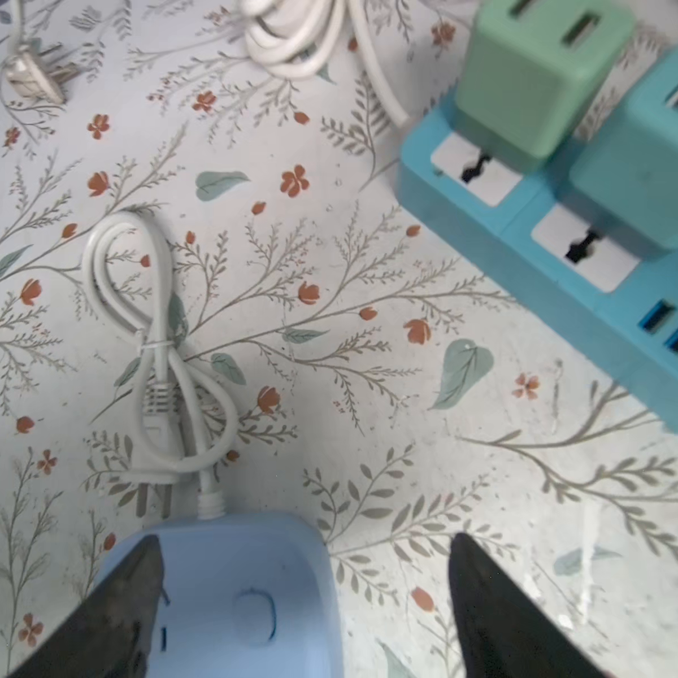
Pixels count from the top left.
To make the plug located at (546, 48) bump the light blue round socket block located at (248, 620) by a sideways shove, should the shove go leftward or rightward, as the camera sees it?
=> Leftward
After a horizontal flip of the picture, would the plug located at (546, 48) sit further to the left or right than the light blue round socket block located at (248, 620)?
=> Left
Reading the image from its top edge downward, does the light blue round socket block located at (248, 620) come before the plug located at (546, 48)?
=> No
